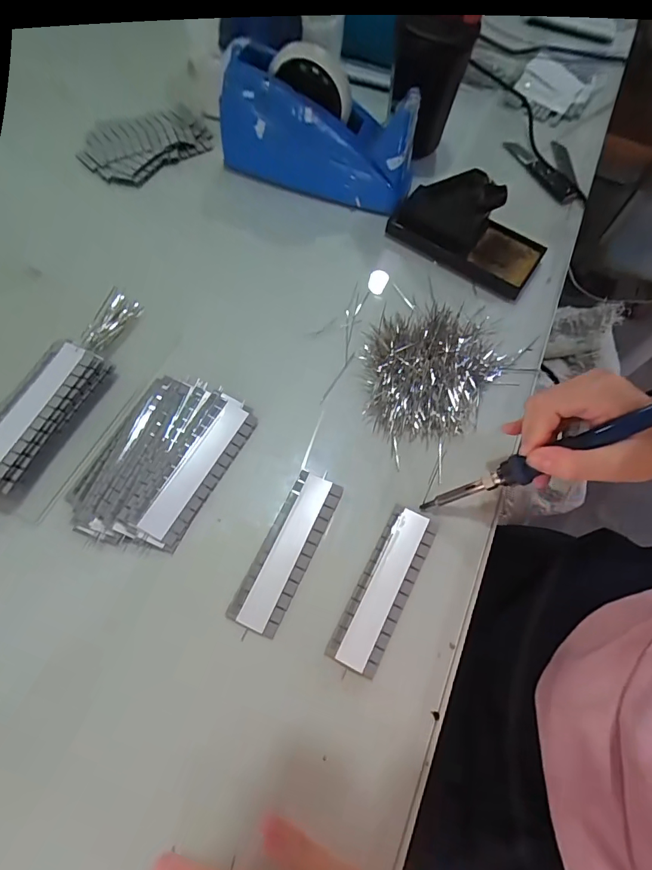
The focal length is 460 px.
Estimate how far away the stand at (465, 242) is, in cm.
47.7
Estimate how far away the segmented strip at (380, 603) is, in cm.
35.6
